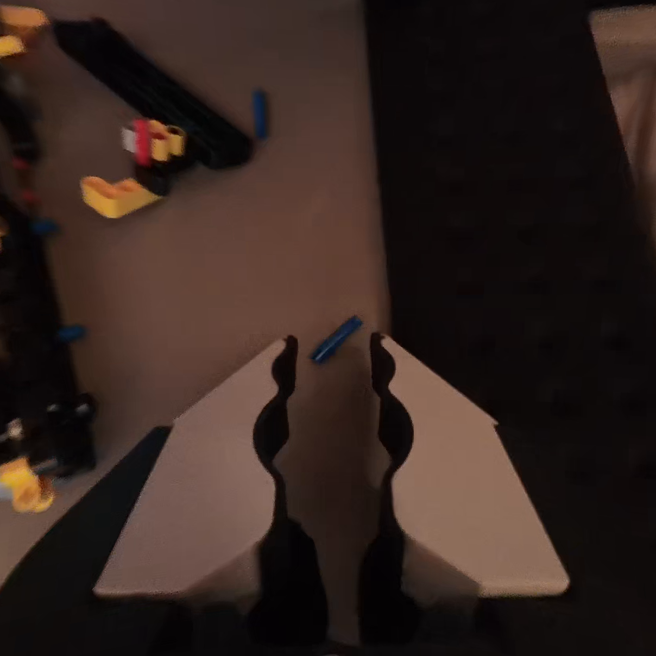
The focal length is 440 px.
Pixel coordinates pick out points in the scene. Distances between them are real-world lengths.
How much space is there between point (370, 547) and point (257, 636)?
0.045 m

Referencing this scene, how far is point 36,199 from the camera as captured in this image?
19.4cm

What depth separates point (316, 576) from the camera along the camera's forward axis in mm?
136

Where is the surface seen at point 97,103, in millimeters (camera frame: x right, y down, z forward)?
(-103, -98, 214)

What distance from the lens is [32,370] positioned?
13.8 centimetres

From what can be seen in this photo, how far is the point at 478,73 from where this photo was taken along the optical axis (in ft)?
0.636

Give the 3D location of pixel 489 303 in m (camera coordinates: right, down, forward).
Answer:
(0.057, -0.007, 0.153)

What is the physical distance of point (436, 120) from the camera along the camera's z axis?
18.5cm

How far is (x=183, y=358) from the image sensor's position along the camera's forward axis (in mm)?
167

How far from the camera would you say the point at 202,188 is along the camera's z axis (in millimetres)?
197

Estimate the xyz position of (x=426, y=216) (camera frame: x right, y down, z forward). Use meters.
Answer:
(0.037, -0.040, 0.169)

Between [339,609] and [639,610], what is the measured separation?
3.98 inches

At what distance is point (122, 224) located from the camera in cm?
19.0

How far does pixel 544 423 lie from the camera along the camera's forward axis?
13.5cm

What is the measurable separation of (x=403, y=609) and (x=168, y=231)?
0.550ft
